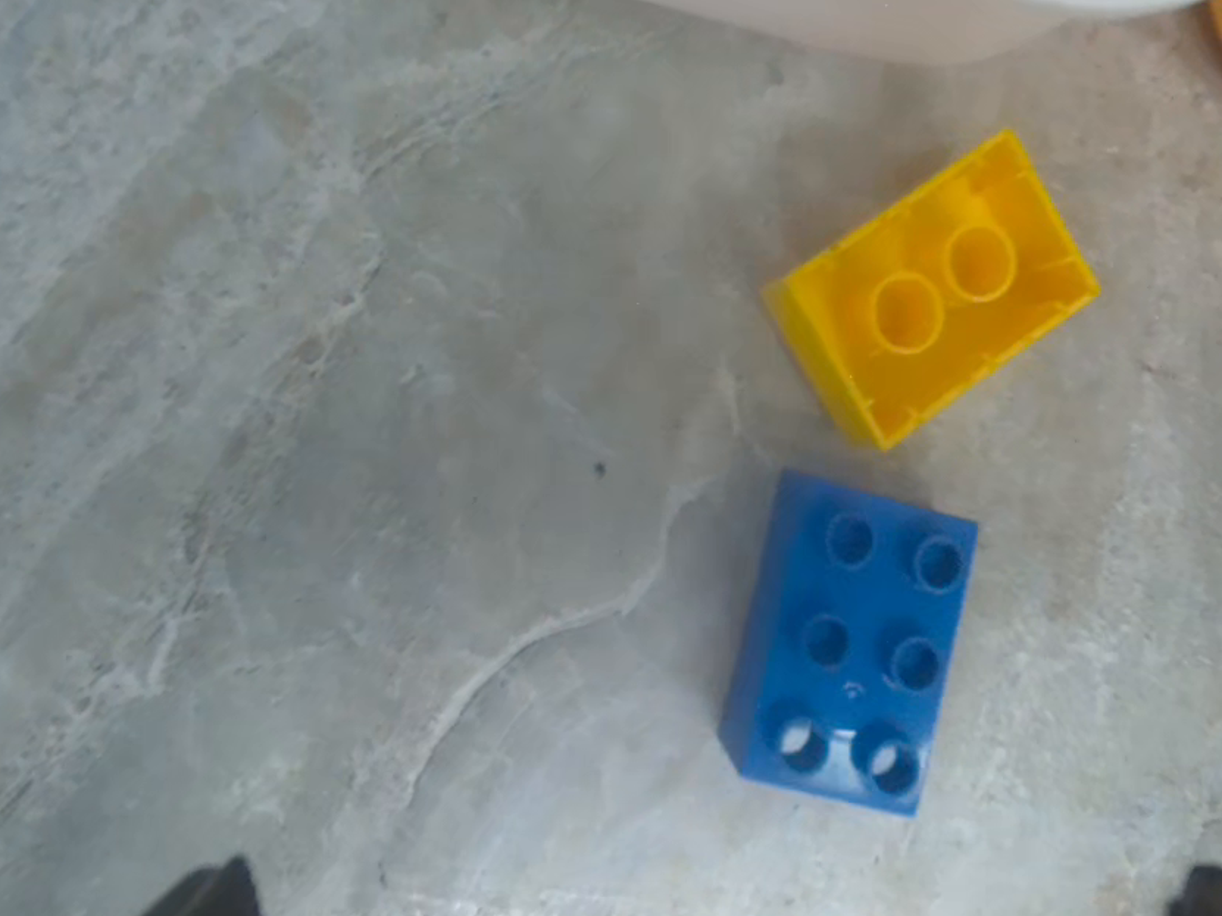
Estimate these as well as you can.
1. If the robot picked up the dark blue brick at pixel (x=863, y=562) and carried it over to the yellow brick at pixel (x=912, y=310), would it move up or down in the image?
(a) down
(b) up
(b)
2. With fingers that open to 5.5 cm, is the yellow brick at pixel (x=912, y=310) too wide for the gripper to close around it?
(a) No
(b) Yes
(a)
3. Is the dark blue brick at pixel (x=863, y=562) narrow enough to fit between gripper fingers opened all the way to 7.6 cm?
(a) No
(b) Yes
(b)
